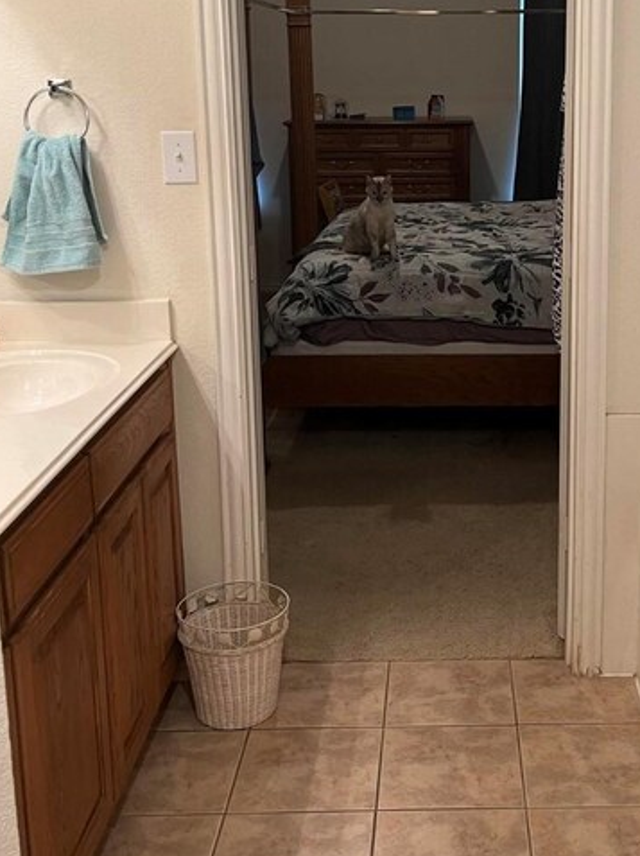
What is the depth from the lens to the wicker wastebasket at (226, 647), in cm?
253.7
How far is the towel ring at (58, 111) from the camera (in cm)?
247.3
